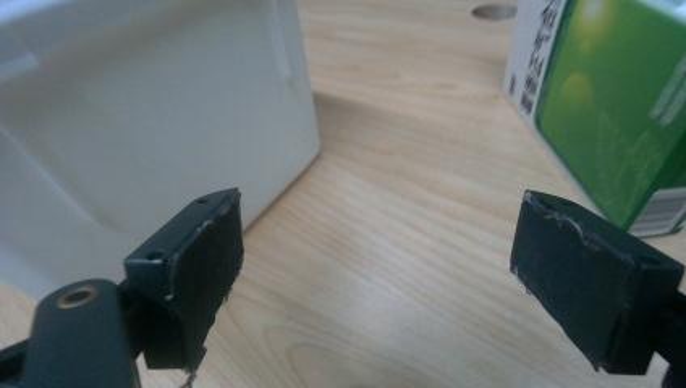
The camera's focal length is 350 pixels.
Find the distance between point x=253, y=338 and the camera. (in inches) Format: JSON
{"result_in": 6}

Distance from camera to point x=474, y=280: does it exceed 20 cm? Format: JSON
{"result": false}

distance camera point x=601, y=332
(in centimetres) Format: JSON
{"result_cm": 7}

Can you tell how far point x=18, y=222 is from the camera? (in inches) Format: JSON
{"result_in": 4}

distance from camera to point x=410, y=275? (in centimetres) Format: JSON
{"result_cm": 17}

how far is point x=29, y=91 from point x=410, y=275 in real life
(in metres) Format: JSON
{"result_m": 0.15}

